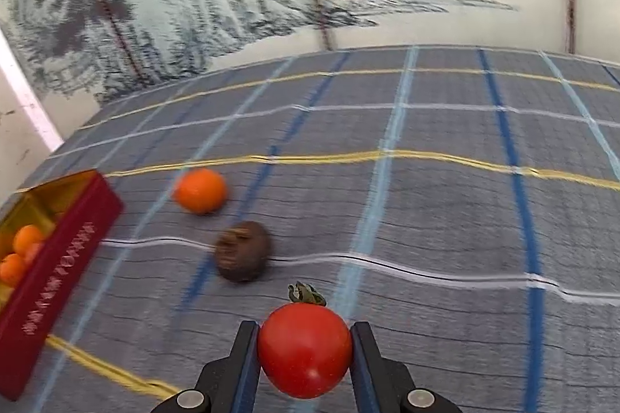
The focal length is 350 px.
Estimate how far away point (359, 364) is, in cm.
9.8
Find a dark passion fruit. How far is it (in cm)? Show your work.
Location: (243, 251)
Edge pixels: (243, 221), (243, 283)
Span in pixels = 283 - 221 = 62 px
True span ~ 3.9 cm
Depth = focal length * true span / span in pixels = 350 * 3.9 / 62 = 22.0 cm
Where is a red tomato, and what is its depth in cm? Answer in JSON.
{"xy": [305, 350], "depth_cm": 10.4}
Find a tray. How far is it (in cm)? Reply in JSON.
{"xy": [60, 254], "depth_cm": 25.5}
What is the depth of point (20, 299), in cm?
21.1
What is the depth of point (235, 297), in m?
0.215
